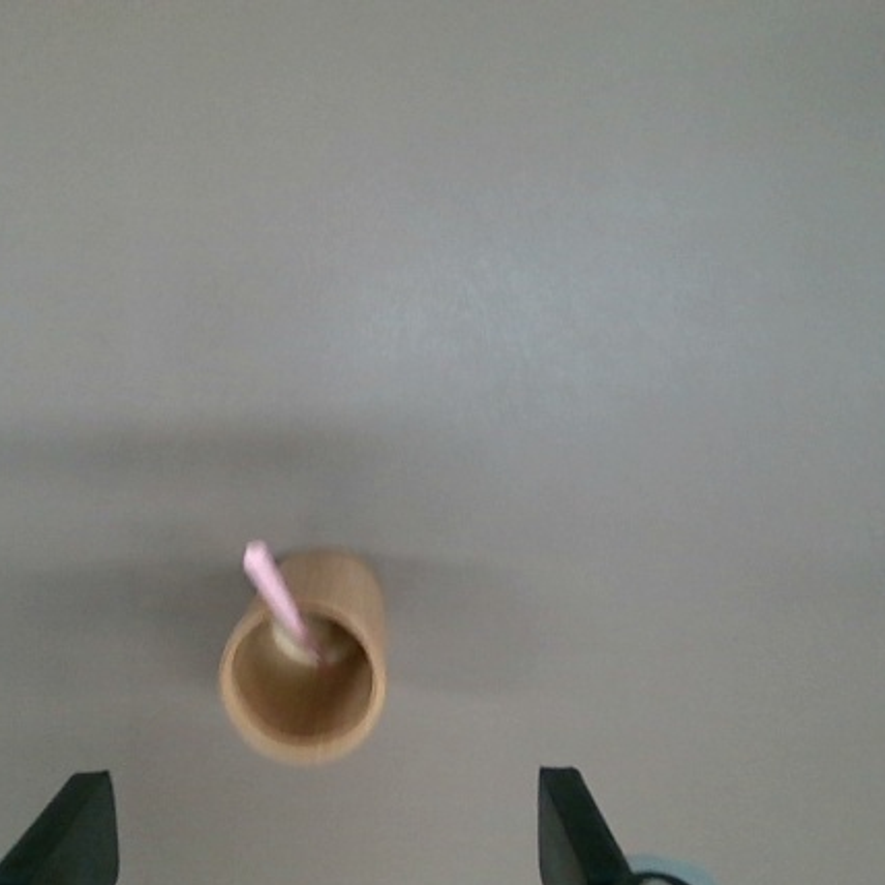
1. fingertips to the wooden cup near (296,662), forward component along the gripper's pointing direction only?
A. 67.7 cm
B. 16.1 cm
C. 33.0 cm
C.
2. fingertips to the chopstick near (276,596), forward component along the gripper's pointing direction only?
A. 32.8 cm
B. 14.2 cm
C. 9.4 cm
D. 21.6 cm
D.
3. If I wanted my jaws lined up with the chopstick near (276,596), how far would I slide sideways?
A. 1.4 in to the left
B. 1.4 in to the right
A.
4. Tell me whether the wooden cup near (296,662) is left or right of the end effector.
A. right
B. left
B.
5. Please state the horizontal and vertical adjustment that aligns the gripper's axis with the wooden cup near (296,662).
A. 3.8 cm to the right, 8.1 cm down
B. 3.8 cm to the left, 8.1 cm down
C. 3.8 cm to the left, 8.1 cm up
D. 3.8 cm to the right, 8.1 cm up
B.
